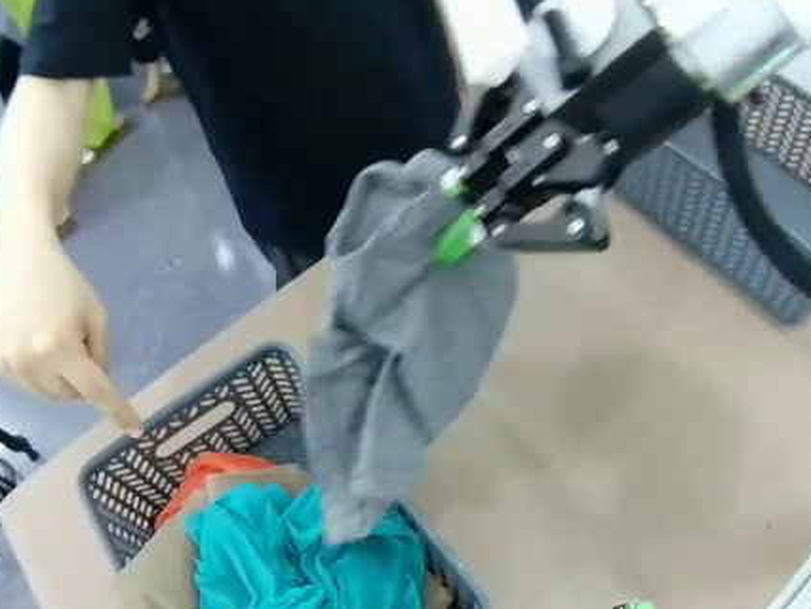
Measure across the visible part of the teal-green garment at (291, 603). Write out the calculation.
Physical size ≈ 16.4 cm
Edges: (200, 603), (419, 603)
Size in the image = 419 - 200 = 219 px
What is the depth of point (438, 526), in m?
0.623
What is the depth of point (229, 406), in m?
0.606
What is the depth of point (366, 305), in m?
0.325
